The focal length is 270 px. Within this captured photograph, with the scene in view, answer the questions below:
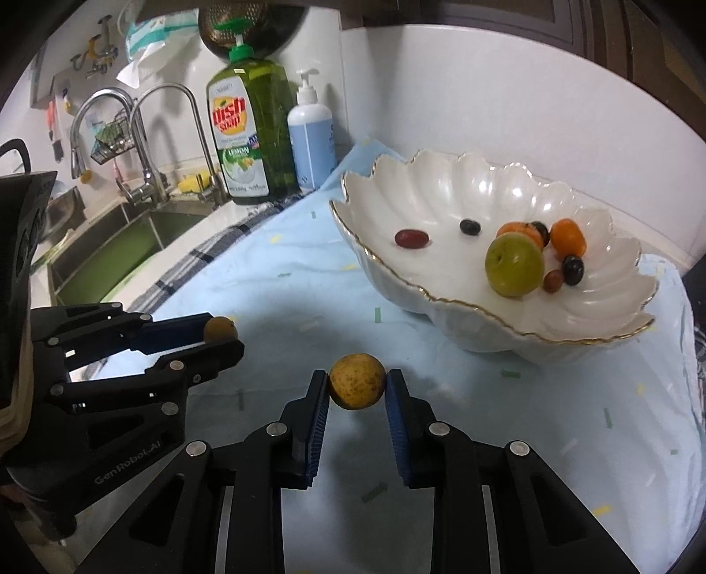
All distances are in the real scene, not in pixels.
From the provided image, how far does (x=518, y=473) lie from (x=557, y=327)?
0.522ft

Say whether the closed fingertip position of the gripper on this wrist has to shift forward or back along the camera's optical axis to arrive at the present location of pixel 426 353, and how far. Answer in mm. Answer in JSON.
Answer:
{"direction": "forward", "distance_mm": 42}

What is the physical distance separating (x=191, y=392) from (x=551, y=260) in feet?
1.088

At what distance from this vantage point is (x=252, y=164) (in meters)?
0.316

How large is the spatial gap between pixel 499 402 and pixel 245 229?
301mm

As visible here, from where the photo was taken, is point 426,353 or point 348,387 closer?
point 348,387

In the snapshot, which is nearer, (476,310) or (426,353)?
(476,310)

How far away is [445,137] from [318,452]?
1.200ft

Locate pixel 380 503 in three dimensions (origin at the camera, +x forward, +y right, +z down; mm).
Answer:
(110, 12, 100)

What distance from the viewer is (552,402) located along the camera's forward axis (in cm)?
13.4

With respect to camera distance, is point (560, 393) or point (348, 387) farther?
point (560, 393)

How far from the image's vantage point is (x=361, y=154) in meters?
0.334

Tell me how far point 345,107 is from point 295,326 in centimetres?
32.4

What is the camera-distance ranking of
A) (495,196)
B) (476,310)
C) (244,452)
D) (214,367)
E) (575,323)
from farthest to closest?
(495,196)
(575,323)
(214,367)
(476,310)
(244,452)

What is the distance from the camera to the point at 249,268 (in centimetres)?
24.4

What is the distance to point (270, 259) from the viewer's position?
0.824ft

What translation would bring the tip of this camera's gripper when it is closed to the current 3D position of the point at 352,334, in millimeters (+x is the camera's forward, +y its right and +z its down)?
(57, -4, -16)

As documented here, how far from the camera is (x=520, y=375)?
0.151 metres

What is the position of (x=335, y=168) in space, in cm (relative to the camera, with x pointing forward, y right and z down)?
(35.0, -3.1, -19.1)

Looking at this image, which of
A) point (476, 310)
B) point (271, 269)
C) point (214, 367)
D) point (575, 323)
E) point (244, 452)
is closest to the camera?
point (244, 452)

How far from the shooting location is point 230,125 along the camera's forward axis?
27.4 centimetres

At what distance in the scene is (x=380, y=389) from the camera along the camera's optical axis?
113 millimetres

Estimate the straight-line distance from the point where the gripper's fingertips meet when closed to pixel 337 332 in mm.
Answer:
63

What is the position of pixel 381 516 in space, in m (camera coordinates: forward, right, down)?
(0.104, 0.012, 0.105)

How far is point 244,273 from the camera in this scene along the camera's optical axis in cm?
24.0

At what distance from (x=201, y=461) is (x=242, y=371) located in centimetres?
11.8

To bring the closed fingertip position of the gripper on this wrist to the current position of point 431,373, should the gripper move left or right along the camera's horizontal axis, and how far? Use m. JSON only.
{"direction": "right", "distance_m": 0.045}
